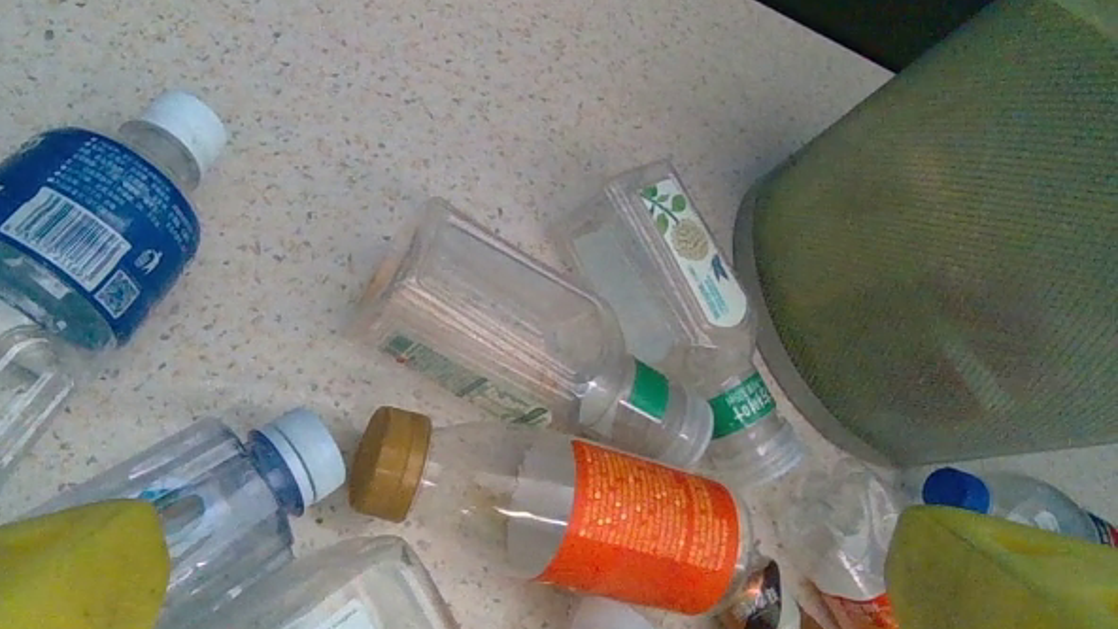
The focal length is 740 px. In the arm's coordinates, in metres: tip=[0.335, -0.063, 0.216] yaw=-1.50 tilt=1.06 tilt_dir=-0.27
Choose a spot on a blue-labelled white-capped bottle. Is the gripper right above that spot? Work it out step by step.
Blue-labelled white-capped bottle: pixel (80, 225)
Spot straight below the gripper: (250, 605)
Gap right in the image ≈ -0.071 m
Gap up in the image ≈ 0.099 m
Image right, in the arm's axes = (cos(yaw), sin(yaw)) = (cos(-1.50), sin(-1.50)) = (0.071, -0.997)
Image up, in the arm's axes = (-sin(yaw), cos(yaw)) = (0.997, 0.071)
Move = gap right × image right + gap up × image up = -0.071 × (0.071, -0.997) + 0.099 × (0.997, 0.071) = (0.094, 0.078) m
Goal = tip + move = (0.335, -0.063) + (0.094, 0.078) = (0.429, 0.015) m
Distance to move = √(0.094² + 0.078²) = 0.122 m
Lined up (within 0.02 m)? 0.122 ≥ 0.02, so no
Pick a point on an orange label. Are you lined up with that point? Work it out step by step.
Orange label: pixel (616, 520)
Spot straight below the gripper: (250, 605)
Gap right in the image ≈ 0.123 m
Gap up in the image ≈ 0.032 m
Image right, in the arm's axes = (cos(yaw), sin(yaw)) = (cos(-1.50), sin(-1.50)) = (0.071, -0.997)
Image up, in the arm's axes = (-sin(yaw), cos(yaw)) = (0.997, 0.071)
Move = gap right × image right + gap up × image up = 0.123 × (0.071, -0.997) + 0.032 × (0.997, 0.071) = (0.041, -0.120) m
Goal = tip + move = (0.335, -0.063) + (0.041, -0.120) = (0.376, -0.183) m
Distance to move = √(0.041² + (-0.120)²) = 0.127 m
Lined up (within 0.02 m)? 0.127 ≥ 0.02, so no
